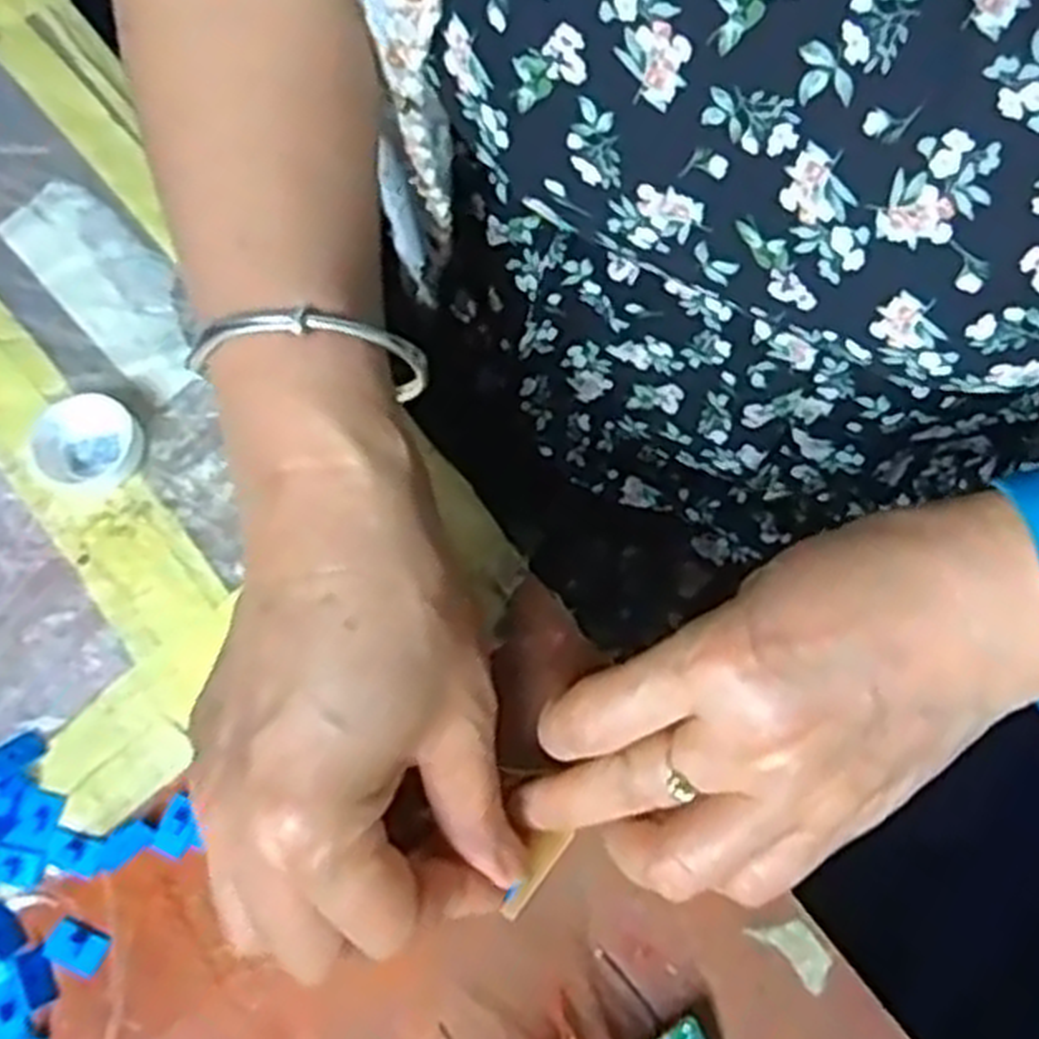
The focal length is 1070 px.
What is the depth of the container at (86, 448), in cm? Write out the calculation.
Edge pixels: (29, 442), (146, 442)
Actual size ≈ 3.8 cm
Size in the image = 146 − 29 = 117 px
Depth = focal length × actual size / size in the image = 1070 × 3.8 / 117 = 34.8 cm
